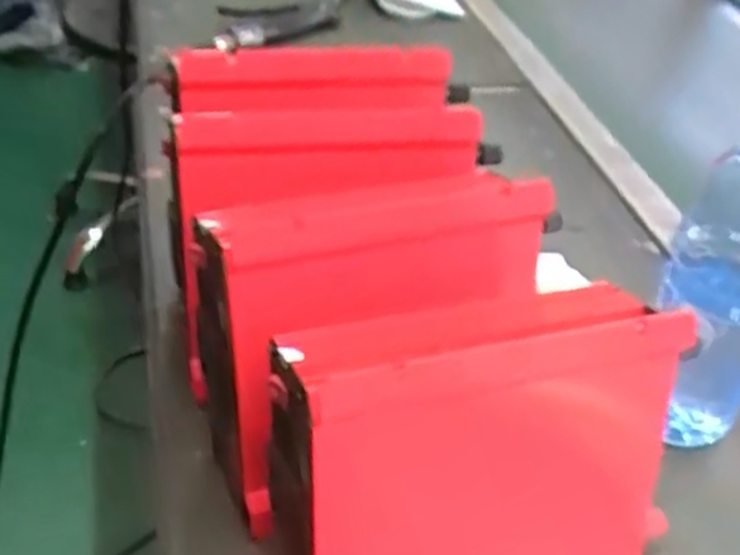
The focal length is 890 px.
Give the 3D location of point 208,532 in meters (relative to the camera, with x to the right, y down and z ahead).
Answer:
(-0.084, 0.132, 0.459)

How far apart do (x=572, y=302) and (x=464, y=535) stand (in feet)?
0.38

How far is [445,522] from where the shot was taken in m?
0.38

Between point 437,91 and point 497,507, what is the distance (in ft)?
0.87

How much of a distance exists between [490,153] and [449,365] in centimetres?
21.6

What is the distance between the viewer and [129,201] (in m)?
1.56

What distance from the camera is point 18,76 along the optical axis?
5.023 ft

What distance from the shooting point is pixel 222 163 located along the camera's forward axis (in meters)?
0.47

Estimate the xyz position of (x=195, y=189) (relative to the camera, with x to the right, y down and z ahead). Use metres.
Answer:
(-0.094, -0.048, 0.484)

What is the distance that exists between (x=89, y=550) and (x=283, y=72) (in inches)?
35.35

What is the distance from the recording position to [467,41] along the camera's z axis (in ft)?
3.13

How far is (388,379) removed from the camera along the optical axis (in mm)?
327

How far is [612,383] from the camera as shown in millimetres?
376

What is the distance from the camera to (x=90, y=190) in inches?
63.41

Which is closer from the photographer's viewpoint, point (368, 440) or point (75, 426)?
point (368, 440)

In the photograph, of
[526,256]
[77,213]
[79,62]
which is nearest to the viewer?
[526,256]

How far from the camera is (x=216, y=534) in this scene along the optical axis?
456 millimetres

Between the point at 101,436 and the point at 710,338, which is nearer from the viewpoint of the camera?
the point at 710,338

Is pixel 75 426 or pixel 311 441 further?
pixel 75 426

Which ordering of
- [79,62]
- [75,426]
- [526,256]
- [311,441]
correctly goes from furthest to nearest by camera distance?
[79,62] → [75,426] → [526,256] → [311,441]

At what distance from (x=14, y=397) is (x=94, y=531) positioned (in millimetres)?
242

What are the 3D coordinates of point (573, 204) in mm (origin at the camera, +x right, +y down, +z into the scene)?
(171, -62, 739)

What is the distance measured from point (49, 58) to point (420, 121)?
4.833ft
